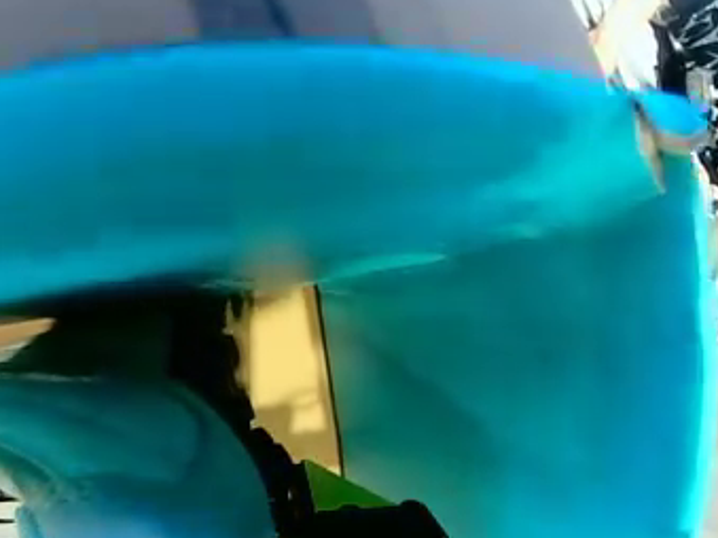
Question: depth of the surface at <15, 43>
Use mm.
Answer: Roughly 130 mm.

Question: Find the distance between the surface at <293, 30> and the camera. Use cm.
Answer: That's 17.6 cm.

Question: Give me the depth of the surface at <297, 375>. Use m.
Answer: Its depth is about 0.159 m.

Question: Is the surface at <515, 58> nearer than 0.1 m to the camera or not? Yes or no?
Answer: No.

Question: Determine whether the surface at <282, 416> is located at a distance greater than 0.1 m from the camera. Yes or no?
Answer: Yes.

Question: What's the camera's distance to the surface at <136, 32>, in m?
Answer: 0.150 m.

